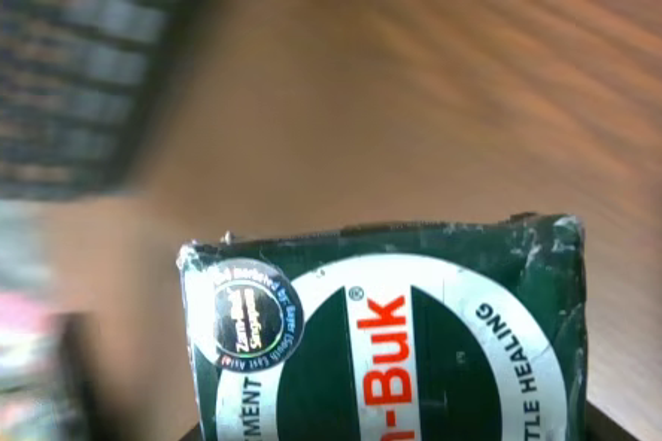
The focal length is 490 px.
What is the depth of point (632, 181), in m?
0.163
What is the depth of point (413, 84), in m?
0.234
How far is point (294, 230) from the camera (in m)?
0.283
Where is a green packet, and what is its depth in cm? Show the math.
Position in the image: (389, 335)
Opposite edges: (194, 375), (585, 375)
Size in pixels = 585 - 194 = 391 px
Physical size ≈ 5.8 cm
Depth = focal length · physical size / size in pixels = 490 · 5.8 / 391 = 7.3 cm
